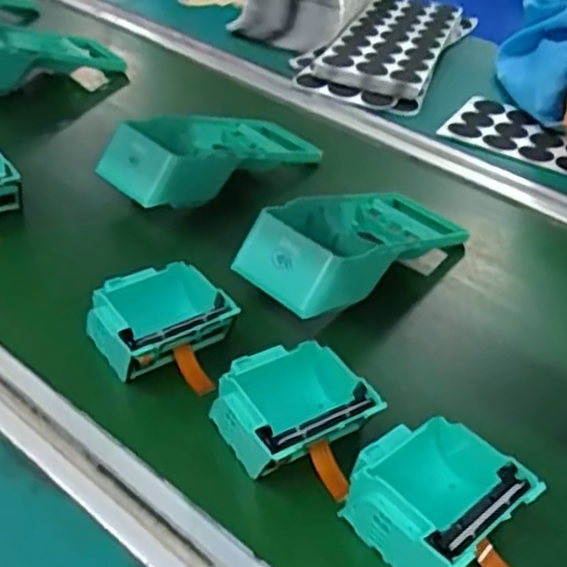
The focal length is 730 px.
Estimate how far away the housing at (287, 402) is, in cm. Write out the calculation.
Endpoints: (219, 434), (350, 369)
Real size ≈ 8.3 cm
Size in pixels = sqrt((350 - 219)^2 + (434 - 369)^2) = 146 px
Distance from the camera = focal length * real size / size in pixels = 730 * 8.3 / 146 = 41.5 cm
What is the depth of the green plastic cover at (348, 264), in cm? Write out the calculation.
Endpoints: (242, 278), (439, 215)
Real size ≈ 15.2 cm
Size in pixels = sqrt((439 - 242)^2 + (278 - 215)^2) = 207 px
Distance from the camera = focal length * real size / size in pixels = 730 * 15.2 / 207 = 53.6 cm
